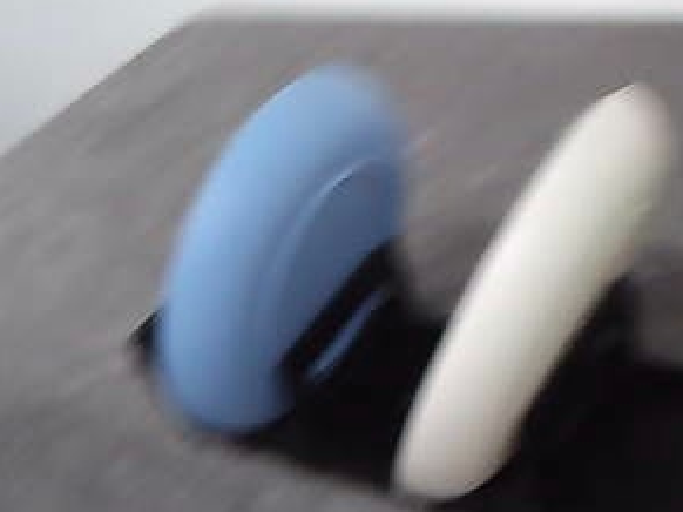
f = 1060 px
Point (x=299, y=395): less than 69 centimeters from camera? yes
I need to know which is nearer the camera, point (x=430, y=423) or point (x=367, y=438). point (x=430, y=423)
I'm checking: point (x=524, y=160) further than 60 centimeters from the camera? yes
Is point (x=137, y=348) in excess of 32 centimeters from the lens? yes
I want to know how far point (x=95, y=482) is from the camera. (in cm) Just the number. 61.1
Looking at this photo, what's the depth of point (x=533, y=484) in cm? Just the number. 46.2
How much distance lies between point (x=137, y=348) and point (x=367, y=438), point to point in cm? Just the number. 13.4
